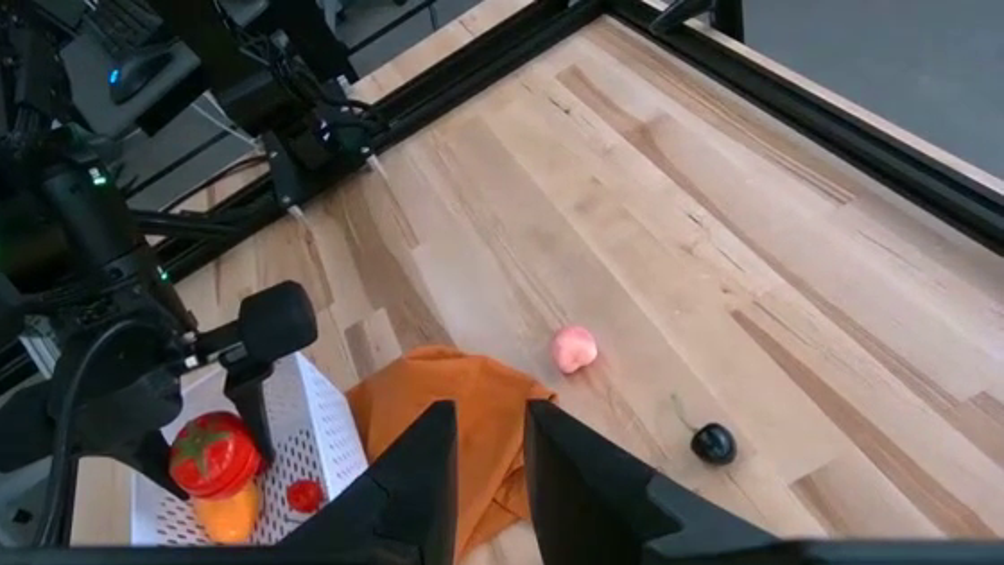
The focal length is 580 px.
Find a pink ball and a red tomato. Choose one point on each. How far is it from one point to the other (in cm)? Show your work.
Pink ball: at (576, 347), depth ≈ 40.9 cm
Red tomato: at (305, 492), depth ≈ 42.2 cm
Offset in the image plane ≈ 22.1 cm
Depth offset = 42.2 - 40.9 = 1.3 cm
Straight-line distance = √(offset in the image plane² + depth offset²) = √(22.1² + 1.3²) = 22.1 cm
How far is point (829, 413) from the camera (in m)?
0.338
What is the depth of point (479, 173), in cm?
58.7
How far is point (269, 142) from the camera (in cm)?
74.2
